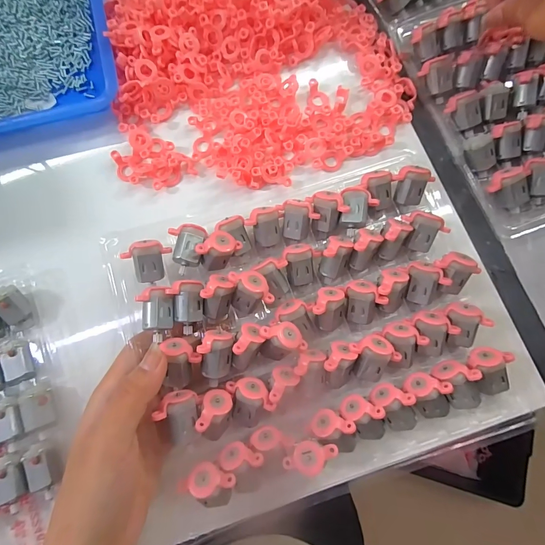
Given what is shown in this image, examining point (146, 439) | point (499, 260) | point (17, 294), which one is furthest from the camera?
point (499, 260)

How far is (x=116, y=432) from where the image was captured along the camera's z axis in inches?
6.78

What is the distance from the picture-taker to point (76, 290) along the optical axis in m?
0.254

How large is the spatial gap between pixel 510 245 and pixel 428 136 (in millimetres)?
108

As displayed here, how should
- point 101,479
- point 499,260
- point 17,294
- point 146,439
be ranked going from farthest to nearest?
point 499,260
point 17,294
point 146,439
point 101,479

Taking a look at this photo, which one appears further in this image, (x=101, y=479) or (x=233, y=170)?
(x=233, y=170)

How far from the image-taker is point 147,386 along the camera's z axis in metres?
0.183

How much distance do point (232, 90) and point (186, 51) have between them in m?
0.048

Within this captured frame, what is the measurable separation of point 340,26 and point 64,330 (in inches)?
13.60

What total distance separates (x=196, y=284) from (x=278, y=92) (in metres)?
0.181

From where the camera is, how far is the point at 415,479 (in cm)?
107.6

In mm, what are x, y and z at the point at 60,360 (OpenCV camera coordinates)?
(-156, 64, 236)

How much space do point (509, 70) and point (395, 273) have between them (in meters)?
0.215

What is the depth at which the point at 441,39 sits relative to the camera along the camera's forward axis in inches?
11.49

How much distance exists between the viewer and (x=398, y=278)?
236 millimetres

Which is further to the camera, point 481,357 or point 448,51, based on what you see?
point 448,51

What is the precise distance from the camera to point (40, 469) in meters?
0.215

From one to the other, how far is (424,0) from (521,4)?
0.097 meters

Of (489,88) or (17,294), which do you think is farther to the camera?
(489,88)

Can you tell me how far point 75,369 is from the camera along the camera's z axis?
0.243 meters

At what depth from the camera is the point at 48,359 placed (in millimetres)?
231

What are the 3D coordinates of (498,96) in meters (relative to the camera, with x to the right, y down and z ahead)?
(0.179, -0.142, 0.277)

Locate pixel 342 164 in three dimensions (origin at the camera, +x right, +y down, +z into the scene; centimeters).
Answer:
(5.6, -9.0, 27.8)
